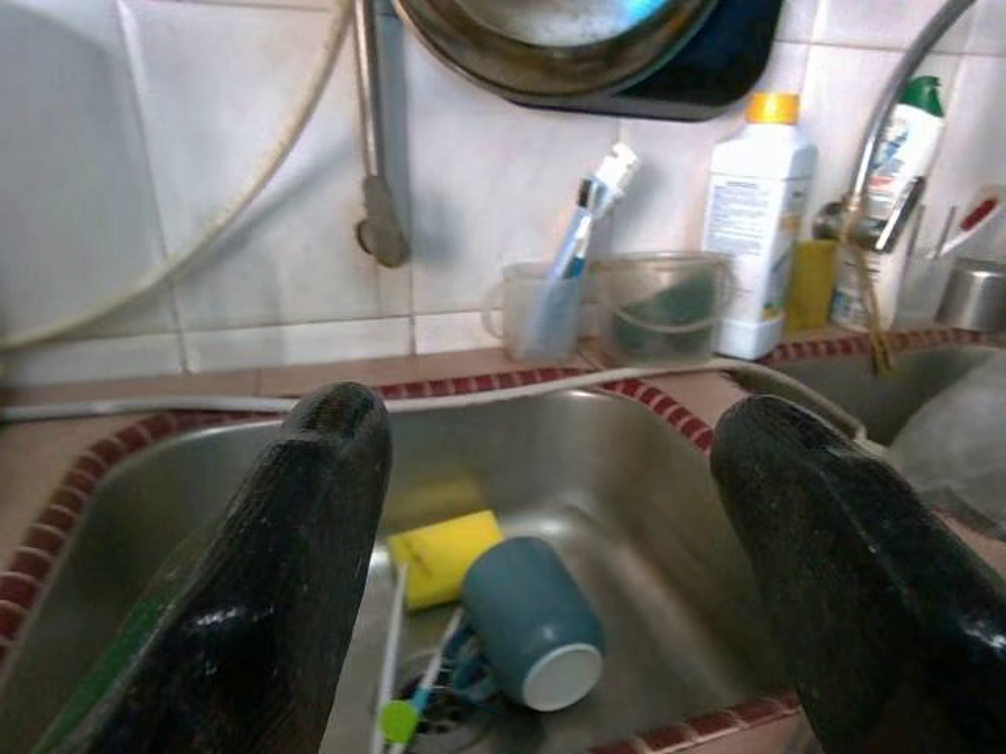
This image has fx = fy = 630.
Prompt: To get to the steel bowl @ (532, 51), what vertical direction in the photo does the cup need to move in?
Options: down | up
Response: up

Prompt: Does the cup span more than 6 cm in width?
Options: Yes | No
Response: Yes

